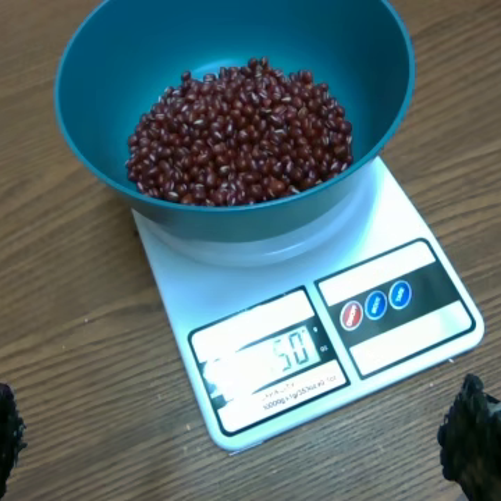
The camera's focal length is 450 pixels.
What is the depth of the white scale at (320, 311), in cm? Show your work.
Actual span ≈ 15.0 cm
Opposite edges: (176, 336), (435, 239)
Apparent span = sqrt((435 - 176)^2 + (336 - 239)^2) = 277 px
Depth = focal length * actual span / apparent span = 450 * 15.0 / 277 = 24.4 cm
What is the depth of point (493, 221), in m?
0.273
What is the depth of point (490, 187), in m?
0.285
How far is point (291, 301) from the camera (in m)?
0.240
